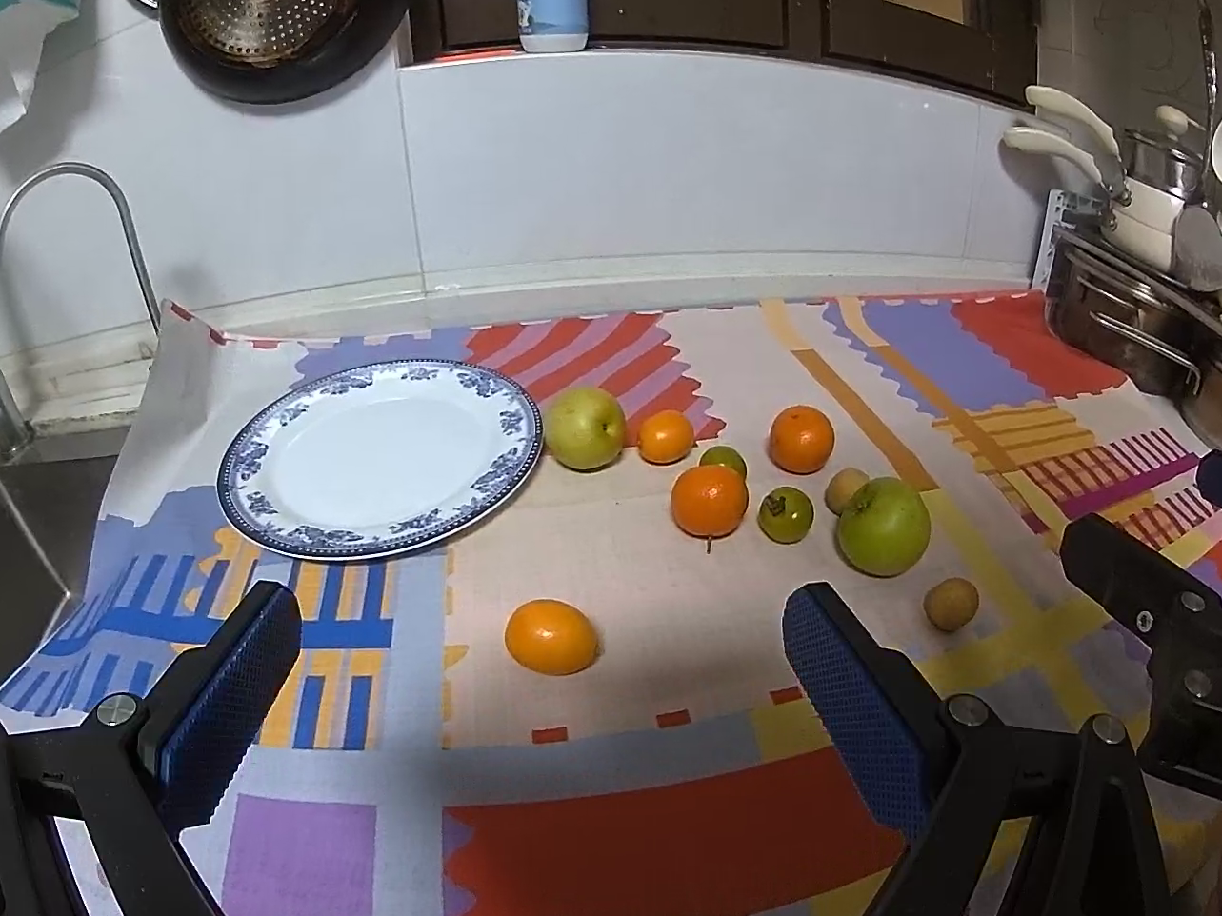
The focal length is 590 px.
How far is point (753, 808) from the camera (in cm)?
17.2
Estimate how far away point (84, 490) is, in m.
0.396
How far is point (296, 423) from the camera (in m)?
0.406
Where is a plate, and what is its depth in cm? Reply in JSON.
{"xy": [382, 458], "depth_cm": 37.1}
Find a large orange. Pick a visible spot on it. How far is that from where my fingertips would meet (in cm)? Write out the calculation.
Where the fingertips would meet: at (540, 573), depth ≈ 13.1 cm
Large orange: at (710, 497), depth ≈ 28.0 cm
Ahead = object depth − fingertip depth = 28.0 − 13.1 = 14.9 cm
Right of the fingertips ≈ 8.3 cm
Down from the fingertips ≈ 0.3 cm
Distance = √(ahead² + right² + down²) = √(14.9² + 8.3² + 0.3²) = 17.1 cm
